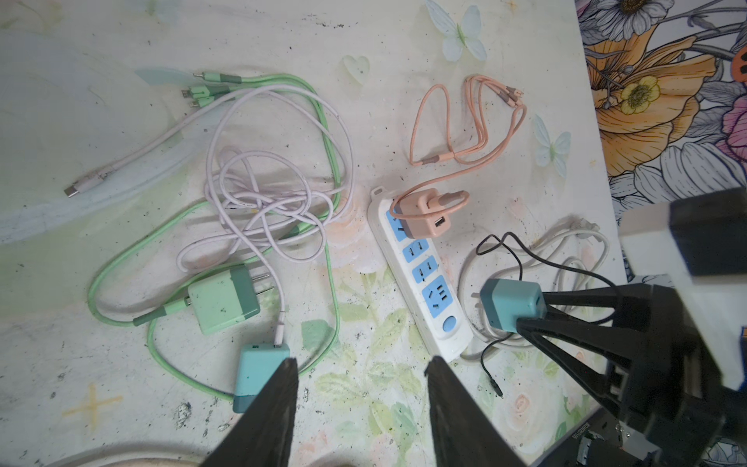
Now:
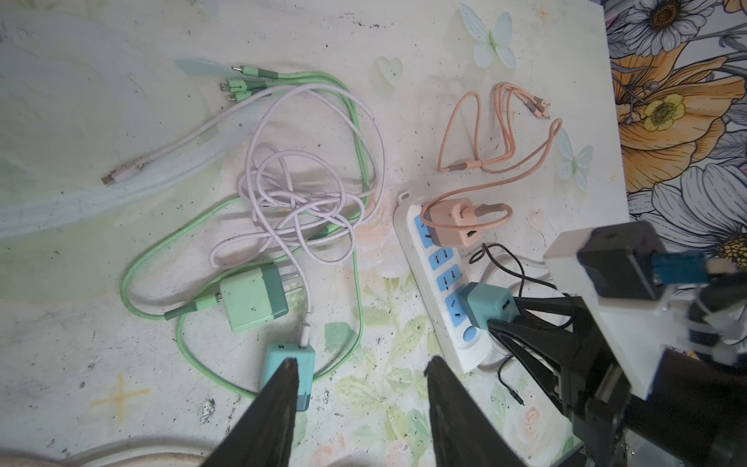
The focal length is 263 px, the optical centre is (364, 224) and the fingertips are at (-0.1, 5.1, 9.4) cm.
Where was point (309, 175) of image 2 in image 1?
[277, 176]
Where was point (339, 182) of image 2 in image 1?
[302, 180]
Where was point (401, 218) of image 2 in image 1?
[374, 213]
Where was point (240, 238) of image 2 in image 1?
[206, 241]
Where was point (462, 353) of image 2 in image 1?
[443, 344]
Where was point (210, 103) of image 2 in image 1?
[173, 110]
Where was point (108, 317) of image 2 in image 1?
[77, 326]
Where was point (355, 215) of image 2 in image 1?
[326, 212]
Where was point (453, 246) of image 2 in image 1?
[425, 237]
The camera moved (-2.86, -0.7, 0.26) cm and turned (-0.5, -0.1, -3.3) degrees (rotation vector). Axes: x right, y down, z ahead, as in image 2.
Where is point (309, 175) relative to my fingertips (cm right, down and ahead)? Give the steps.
In image 1: (277, 176)
Lens distortion: small
With the camera's turn undone = (277, 176) rotated by (0.5, 0.1, 3.3) degrees = (280, 169)
Parallax in x = 280 − 309 = -29 px
Pixels from centre = 280 − 364 = -84 px
Depth = (focal length × move right − pixels from centre × move ahead) / parallax = (263 × (-2.86) − (-84) × 0.26) / (-29) = (-752.18 − (-21.84)) / (-29) = -730.34 / (-29) = 25.2 cm
Right of the camera ≈ -5.3 cm
Down from the camera ≈ -4.4 cm
Offset = (right, down, depth) − fingertips = (-5.3, -4.4, 25.2) − (-0.1, 5.1, 9.4) = (-5.2, -9.5, 15.8) cm
Would the fingertips close on that exact spot? no
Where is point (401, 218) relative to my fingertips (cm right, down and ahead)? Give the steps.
In image 1: (374, 213)
Lens distortion: small
With the camera's turn undone = (374, 213) rotated by (0.5, 0.1, 3.3) degrees = (375, 211)
Parallax in x = 375 − 401 = -26 px
Pixels from centre = 375 − 364 = 11 px
Depth = (focal length × move right − pixels from centre × move ahead) / parallax = (263 × (-2.86) − 11 × 0.26) / (-26) = (-752.18 − 2.86) / (-26) = -755.04 / (-26) = 29.0 cm
Right of the camera = (x − centre x) × depth / focal length = (401 − 364) × 29.0 / 263 = 4.1 cm
Down from the camera = (y − centre y) × depth / focal length = (218 − 224) × 29.0 / 263 = -0.7 cm
Offset = (right, down, depth) − fingertips = (4.1, -0.7, 29.0) − (-0.1, 5.1, 9.4) = (4.2, -5.8, 19.6) cm
Would the fingertips close on that exact spot? no
